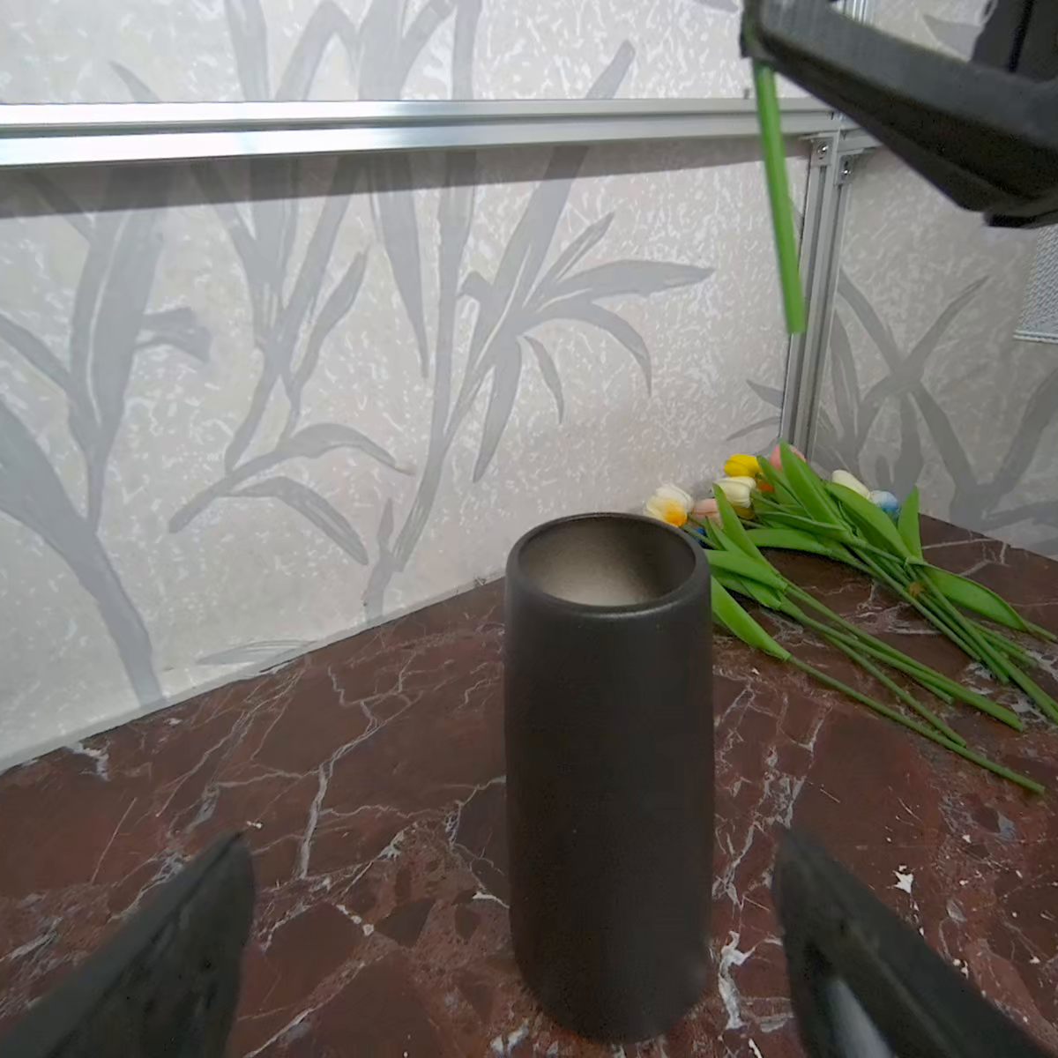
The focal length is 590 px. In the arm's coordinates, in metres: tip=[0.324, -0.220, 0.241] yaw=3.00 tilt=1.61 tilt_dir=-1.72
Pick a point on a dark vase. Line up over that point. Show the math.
Dark vase: at (608, 733)
Where the gripper would land: below the picture
Gap right in the picture: about 0.030 m
Gap up in the picture: about 0.090 m
Picture right, in the arm's axes = (cos(yaw), sin(yaw)) = (cos(3.00), sin(3.00)) = (-0.990, 0.141)
Picture up, in the arm's axes = (-sin(yaw), cos(yaw)) = (-0.141, -0.990)
Move = gap right * picture right + gap up * picture up = 0.030 * (-0.990, 0.141) + 0.090 * (-0.141, -0.990) = (-0.042, -0.085) m
New position = tip + move = (0.324, -0.220) + (-0.042, -0.085) = (0.282, -0.305) m
Distance to move = sqrt((-0.042)^2 + (-0.085)^2) = 0.095 m
Lined up before moving (within 0.02 m)? 0.095 >= 0.02, so no
